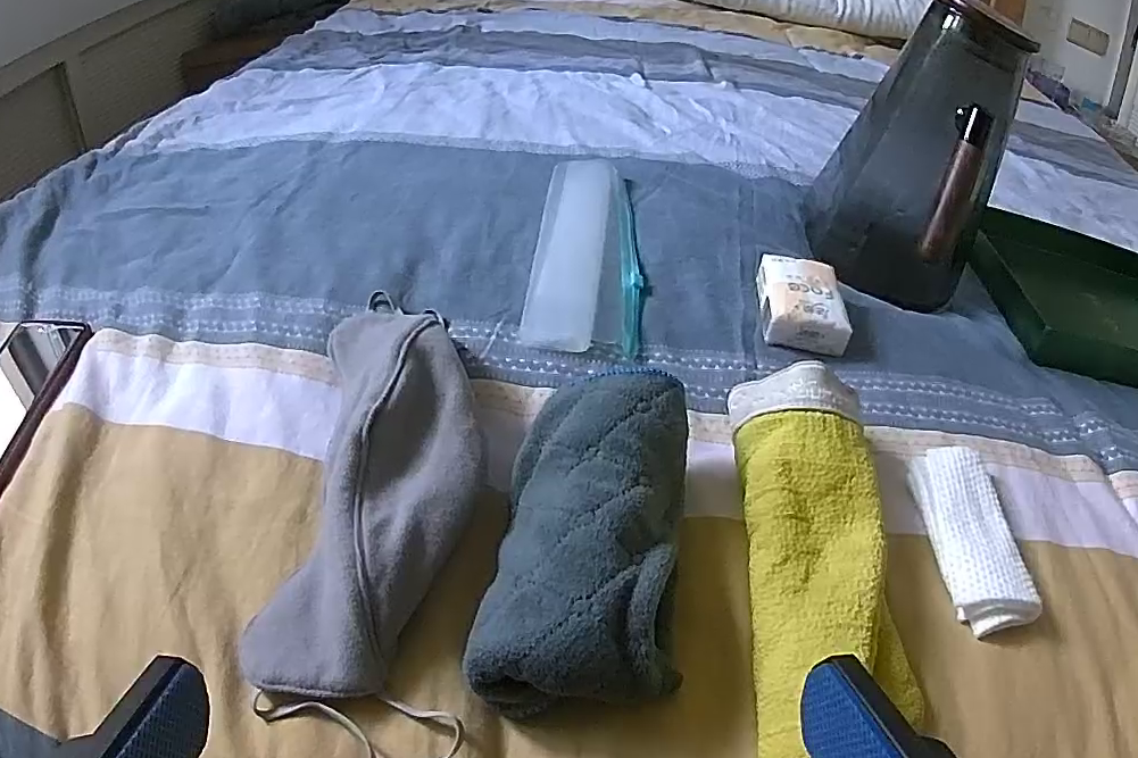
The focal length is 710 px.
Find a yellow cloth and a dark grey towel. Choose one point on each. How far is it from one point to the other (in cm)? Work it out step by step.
Yellow cloth: at (802, 463), depth: about 30.0 cm
Dark grey towel: at (574, 617), depth: about 24.7 cm
Offset across the image: about 12.3 cm
Depth offset = 30.0 - 24.7 = 5.3 cm
Distance = sqrt(offset across the image^2 + depth offset^2) = sqrt(12.3^2 + 5.3^2) = 13.4 cm
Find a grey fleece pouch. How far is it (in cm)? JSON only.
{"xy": [404, 458], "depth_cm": 32.0}
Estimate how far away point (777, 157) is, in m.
0.626
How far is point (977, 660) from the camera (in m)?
0.262
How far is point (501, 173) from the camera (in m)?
0.579
